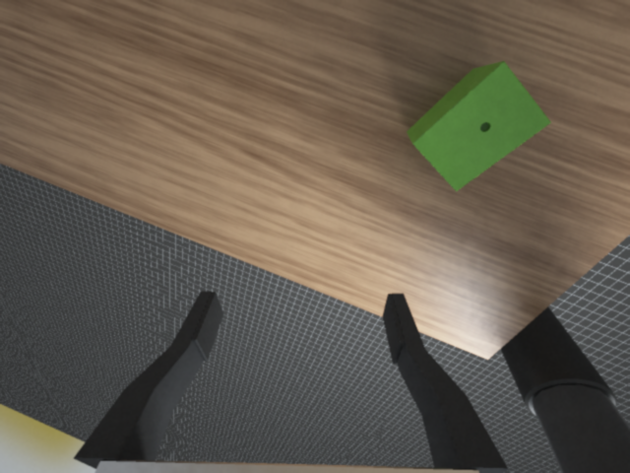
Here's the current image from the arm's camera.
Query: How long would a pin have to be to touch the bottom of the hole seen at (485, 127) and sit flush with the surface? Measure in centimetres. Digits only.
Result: 0.4
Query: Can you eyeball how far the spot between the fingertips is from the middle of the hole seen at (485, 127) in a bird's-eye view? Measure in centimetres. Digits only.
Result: 12.3
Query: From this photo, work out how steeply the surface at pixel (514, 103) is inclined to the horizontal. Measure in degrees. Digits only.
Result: 0
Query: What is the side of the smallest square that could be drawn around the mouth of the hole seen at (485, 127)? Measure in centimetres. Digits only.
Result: 0.6
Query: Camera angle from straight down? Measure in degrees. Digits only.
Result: 32
